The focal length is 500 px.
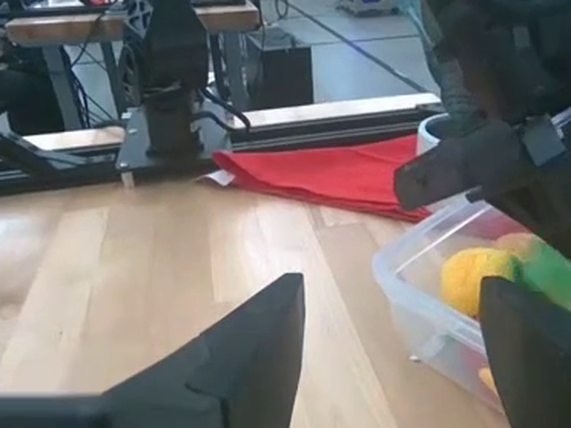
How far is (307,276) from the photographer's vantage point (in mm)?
405

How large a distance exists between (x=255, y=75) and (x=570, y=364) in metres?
2.36

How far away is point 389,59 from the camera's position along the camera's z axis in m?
3.95

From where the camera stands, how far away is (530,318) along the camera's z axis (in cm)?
7.8

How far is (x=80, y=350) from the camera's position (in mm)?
357

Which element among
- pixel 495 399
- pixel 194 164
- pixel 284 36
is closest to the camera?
pixel 495 399

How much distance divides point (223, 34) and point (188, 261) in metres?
1.60

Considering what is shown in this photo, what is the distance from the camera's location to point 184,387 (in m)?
0.06

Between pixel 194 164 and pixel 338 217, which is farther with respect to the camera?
pixel 194 164

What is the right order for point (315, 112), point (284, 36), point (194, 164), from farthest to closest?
point (284, 36)
point (315, 112)
point (194, 164)

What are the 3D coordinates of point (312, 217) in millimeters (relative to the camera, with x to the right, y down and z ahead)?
(27, 3, 486)

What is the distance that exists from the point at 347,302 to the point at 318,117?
1.266 feet

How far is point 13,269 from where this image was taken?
0.45 meters

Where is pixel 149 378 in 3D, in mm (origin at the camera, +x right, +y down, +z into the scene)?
(-17, 21, 66)

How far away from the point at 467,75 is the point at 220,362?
223mm

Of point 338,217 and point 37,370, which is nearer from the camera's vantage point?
point 37,370

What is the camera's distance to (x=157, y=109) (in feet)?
1.86

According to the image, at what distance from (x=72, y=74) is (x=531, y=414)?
195.3cm

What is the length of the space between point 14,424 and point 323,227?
1.423 ft

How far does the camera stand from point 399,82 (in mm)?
3429

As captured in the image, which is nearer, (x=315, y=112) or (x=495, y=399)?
(x=495, y=399)

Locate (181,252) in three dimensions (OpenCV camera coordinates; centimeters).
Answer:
(-8.9, 3.4, 45.2)

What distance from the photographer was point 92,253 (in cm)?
46.1
